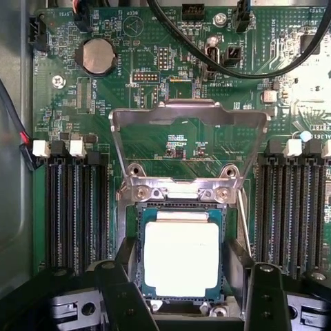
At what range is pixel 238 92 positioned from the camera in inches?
6.26

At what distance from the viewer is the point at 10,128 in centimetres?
14.5

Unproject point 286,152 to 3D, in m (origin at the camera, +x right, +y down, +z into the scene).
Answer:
(0.064, -0.007, 0.144)

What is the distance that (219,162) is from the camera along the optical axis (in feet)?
0.53

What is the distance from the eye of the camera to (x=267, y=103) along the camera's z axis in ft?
0.52

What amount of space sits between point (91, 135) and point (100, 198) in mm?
38

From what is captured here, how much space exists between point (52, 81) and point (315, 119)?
156 mm

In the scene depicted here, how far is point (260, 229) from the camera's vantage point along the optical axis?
0.519 feet

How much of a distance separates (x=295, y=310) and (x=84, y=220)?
11.7cm

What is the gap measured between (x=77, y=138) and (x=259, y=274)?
121 mm

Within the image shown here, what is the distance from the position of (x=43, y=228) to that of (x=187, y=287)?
93 millimetres

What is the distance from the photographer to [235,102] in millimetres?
159

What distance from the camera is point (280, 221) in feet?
0.52

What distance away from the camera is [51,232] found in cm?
16.2

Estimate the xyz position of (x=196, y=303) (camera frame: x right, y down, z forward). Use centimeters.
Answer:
(1.8, 8.1, 15.7)

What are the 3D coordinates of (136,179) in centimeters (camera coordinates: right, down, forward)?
(-1.7, 0.8, 15.8)

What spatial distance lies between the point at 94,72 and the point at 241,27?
0.09 m

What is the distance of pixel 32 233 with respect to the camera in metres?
0.16
